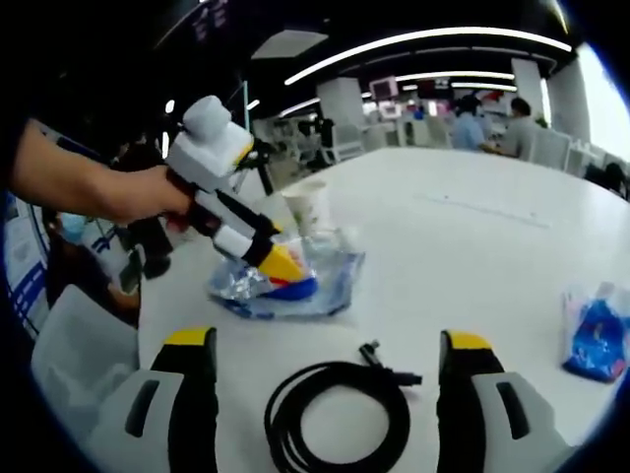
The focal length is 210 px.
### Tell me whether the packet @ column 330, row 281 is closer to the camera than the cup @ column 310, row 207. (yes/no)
yes

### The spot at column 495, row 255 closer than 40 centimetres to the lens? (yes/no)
yes

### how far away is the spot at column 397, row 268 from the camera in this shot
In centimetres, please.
Estimated at 24.1 centimetres.

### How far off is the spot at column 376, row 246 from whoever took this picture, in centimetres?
It's 28.9 centimetres away.

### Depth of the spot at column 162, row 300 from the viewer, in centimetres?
The spot at column 162, row 300 sits about 28.8 centimetres away.

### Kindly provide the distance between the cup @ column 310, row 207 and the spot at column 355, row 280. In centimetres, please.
Around 13.4 centimetres.

